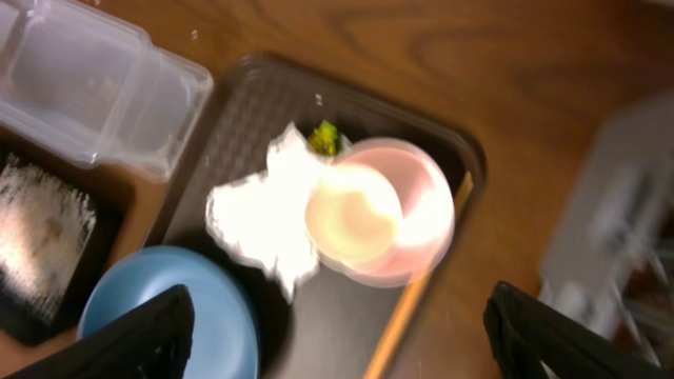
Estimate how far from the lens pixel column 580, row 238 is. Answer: approximately 27.0 centimetres
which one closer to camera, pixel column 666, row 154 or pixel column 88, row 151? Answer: pixel column 666, row 154
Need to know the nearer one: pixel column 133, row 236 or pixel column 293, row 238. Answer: pixel column 293, row 238
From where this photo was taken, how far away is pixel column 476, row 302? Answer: approximately 32.1 centimetres
